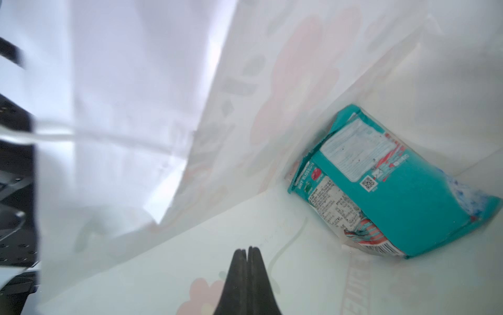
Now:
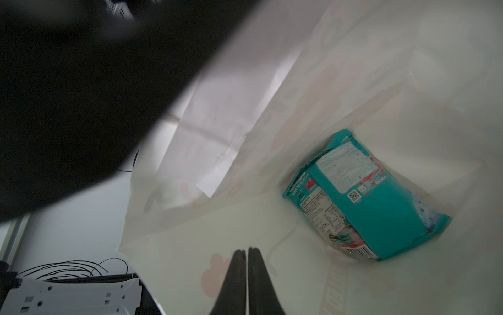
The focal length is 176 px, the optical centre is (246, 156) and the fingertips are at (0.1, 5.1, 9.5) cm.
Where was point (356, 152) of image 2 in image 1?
[367, 130]
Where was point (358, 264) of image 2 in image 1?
[382, 261]
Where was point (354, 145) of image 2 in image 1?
[364, 122]
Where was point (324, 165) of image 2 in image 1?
[330, 150]
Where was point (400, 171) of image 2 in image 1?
[428, 148]
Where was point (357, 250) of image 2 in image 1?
[378, 247]
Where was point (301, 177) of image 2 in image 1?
[306, 167]
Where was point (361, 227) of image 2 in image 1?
[380, 220]
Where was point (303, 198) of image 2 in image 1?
[310, 191]
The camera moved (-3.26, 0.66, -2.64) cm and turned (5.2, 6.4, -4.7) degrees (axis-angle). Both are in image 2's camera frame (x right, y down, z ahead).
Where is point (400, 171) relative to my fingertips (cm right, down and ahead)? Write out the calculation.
Match in image 1: (428, 148)
Lens distortion: small
Corrected for the turn = (428, 148) rotated by (-5.2, -6.4, 4.7) degrees = (391, 177)
Shift in x = 391 - 400 = -9 px, too small to triangulate
Depth by eye ≈ 23.1 cm
Right of the camera ≈ 20.2 cm
Down from the camera ≈ 1.8 cm
Offset = (right, down, depth) - fingertips = (20.2, 1.8, 23.1) - (0.1, 5.1, 9.5) = (20.1, -3.3, 13.6) cm
Between the fingers? no
